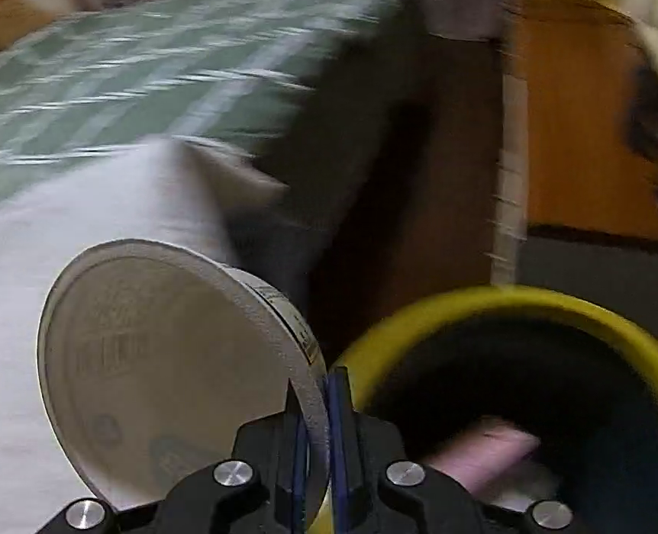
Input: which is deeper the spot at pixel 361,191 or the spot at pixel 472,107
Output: The spot at pixel 472,107.
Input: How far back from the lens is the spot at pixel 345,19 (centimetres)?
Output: 119.3cm.
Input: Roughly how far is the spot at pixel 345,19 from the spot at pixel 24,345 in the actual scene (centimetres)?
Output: 122.1cm.
